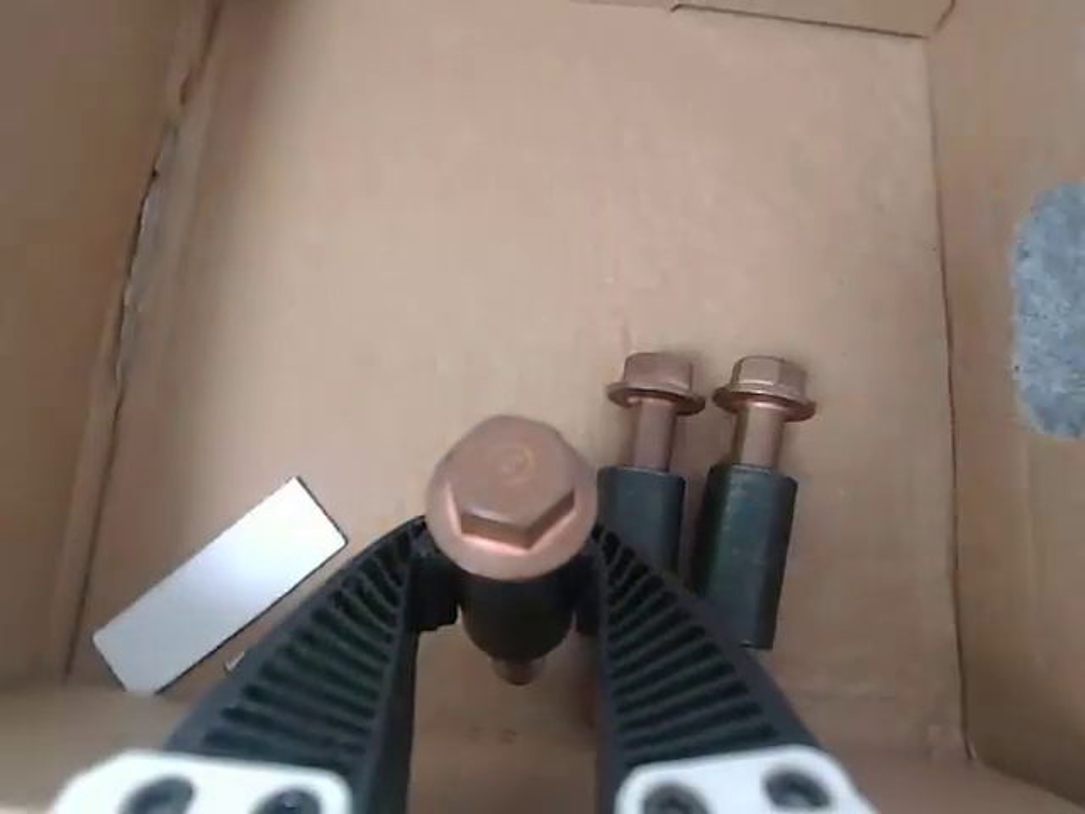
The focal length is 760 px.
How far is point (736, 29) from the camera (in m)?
0.199
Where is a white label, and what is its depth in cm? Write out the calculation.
Pixel: (219, 587)
Edges: (191, 555), (246, 626)
Apparent size = sqrt((246 - 191)^2 + (626 - 555)^2) = 90 px
Real size: about 1.9 cm
Depth = focal length * real size / apparent size = 760 * 1.9 / 90 = 16.0 cm
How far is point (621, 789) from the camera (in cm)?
7.6
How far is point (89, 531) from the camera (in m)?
0.158
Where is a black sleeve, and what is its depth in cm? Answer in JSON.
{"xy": [509, 623], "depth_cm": 11.7}
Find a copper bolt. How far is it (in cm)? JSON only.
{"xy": [509, 496], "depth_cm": 9.7}
